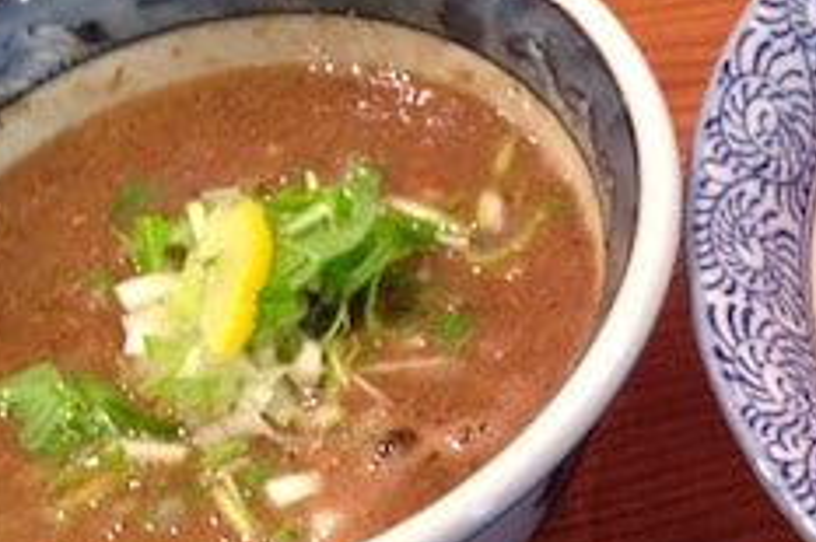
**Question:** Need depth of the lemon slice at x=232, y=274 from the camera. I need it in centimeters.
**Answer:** 42.5 cm

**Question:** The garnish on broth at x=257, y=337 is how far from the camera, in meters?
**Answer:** 0.424 m

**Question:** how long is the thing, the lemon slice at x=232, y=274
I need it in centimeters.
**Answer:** 2.4 cm

